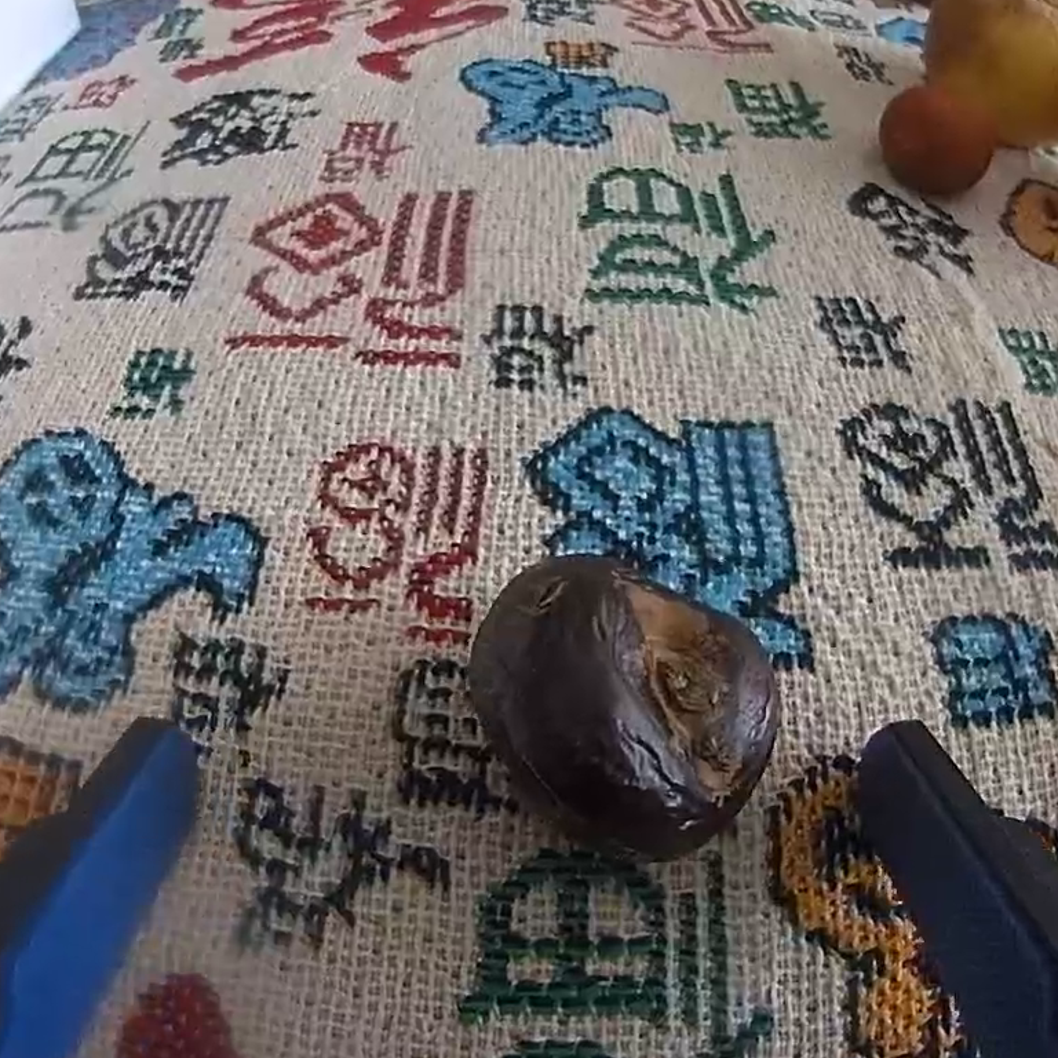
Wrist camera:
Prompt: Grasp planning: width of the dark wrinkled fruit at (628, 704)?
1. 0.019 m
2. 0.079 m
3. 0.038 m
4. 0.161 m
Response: 3.

